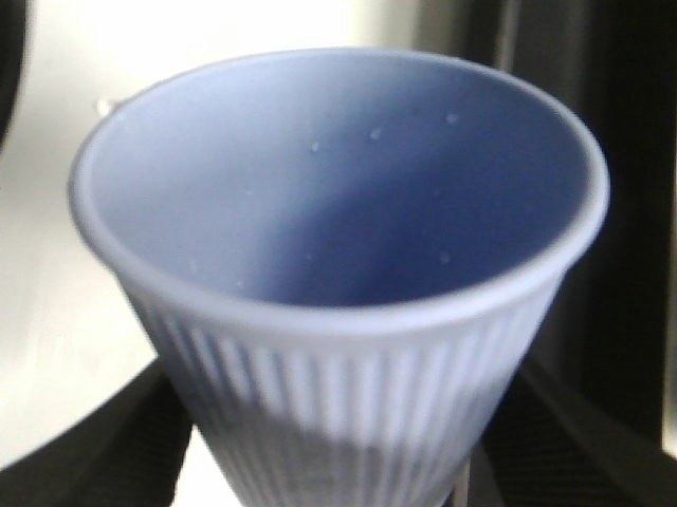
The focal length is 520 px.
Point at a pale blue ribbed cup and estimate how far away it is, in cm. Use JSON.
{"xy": [340, 232], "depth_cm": 13.0}
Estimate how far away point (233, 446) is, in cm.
8.3
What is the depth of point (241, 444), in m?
0.08
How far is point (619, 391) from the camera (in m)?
0.31
